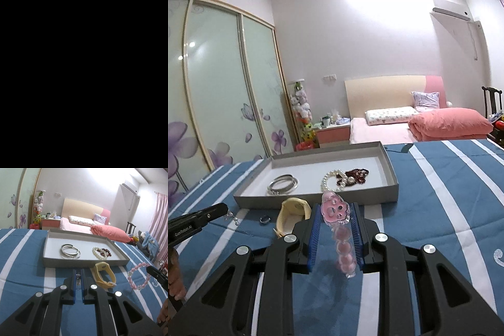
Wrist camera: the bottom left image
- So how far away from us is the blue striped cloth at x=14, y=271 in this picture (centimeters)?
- 14.1 centimeters, roughly.
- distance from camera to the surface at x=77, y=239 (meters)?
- I'd say 0.388 meters.
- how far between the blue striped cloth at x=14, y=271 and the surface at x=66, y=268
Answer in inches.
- It comes to 5.9 inches.
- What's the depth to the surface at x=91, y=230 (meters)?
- I'd say 1.652 meters.
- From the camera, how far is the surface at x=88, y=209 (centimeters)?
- 204.8 centimeters.
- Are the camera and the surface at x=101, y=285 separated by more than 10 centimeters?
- Yes.
